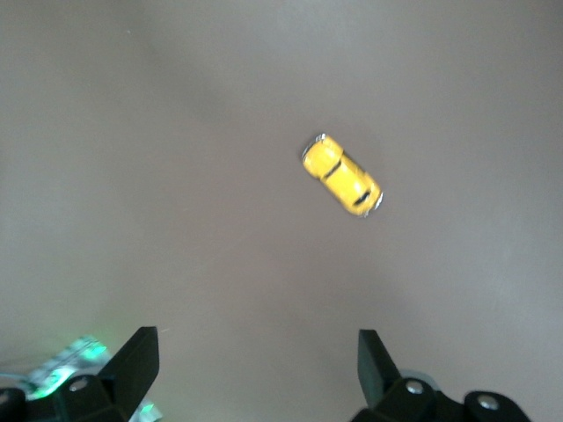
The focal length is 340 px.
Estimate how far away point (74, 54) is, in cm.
45.4
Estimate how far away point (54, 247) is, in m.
0.53
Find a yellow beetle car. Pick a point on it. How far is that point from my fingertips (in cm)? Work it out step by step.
Where the fingertips would meet: pixel (261, 336), depth: about 16.4 cm
Yellow beetle car: pixel (327, 163), depth: about 40.2 cm
Forward = object depth - fingertip depth = 40.2 - 16.4 = 23.8 cm
Right of the fingertips: about 6.3 cm
Down from the fingertips: about -11.8 cm
Distance = sqrt(forward^2 + right^2 + down^2) = sqrt(23.8^2 + 6.3^2 + (-11.8)^2) = 27.3 cm
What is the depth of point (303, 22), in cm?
40.2
